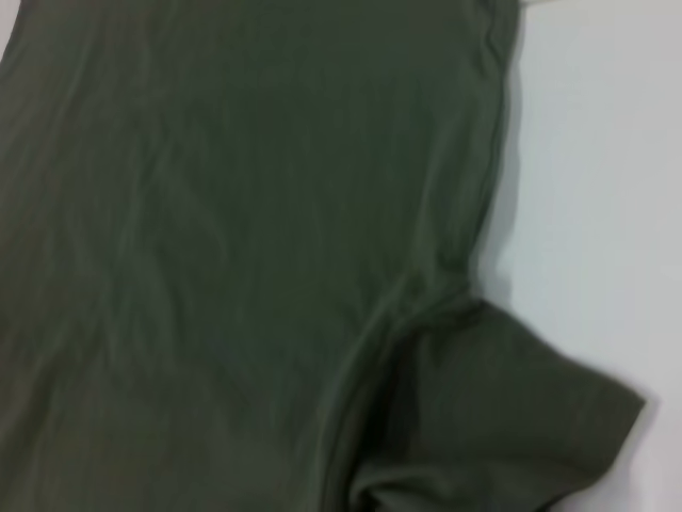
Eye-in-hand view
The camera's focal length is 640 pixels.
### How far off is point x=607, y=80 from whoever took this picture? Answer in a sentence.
The camera is 12.1 inches from point x=607, y=80.

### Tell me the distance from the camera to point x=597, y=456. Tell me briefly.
Roughly 9.5 inches from the viewpoint.

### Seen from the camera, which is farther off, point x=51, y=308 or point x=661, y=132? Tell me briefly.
Point x=51, y=308.

